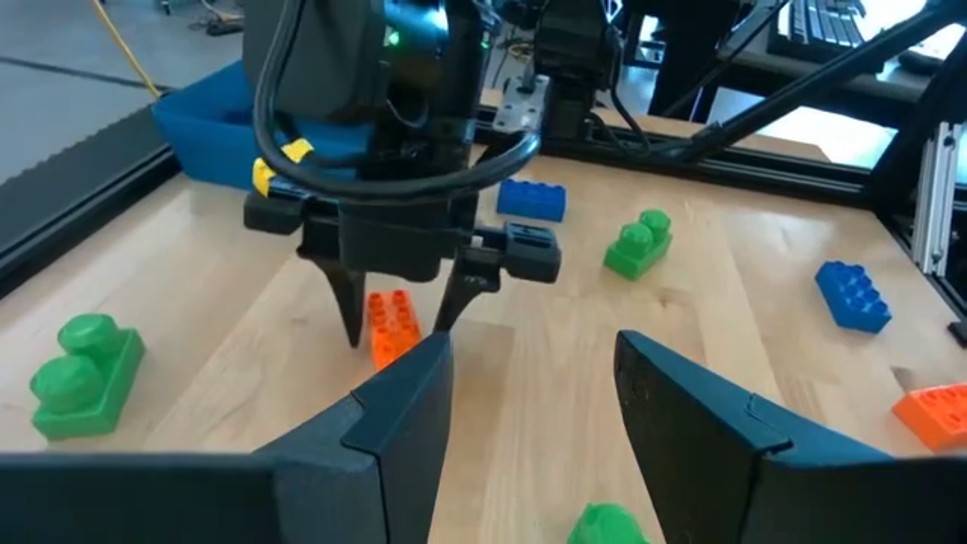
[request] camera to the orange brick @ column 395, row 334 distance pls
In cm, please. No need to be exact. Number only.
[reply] 31
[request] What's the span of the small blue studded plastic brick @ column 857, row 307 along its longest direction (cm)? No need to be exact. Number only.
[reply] 7
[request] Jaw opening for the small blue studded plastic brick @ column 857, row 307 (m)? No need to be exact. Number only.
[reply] 0.04
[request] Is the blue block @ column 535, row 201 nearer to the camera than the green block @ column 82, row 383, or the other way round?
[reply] green block
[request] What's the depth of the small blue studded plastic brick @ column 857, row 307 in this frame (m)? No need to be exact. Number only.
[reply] 0.38
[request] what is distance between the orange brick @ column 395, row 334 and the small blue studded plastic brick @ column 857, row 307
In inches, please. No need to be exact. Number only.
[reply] 14
